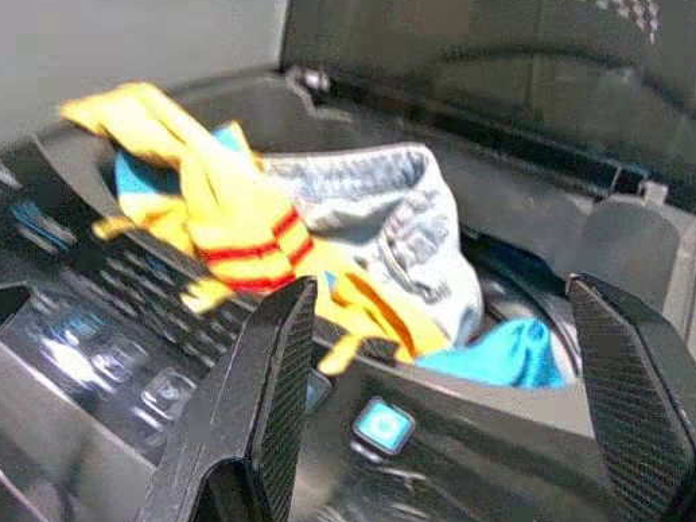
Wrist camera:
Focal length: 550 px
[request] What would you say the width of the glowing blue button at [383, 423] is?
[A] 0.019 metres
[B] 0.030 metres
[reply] [A] 0.019 metres
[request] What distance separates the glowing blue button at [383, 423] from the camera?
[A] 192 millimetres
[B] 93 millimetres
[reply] [A] 192 millimetres
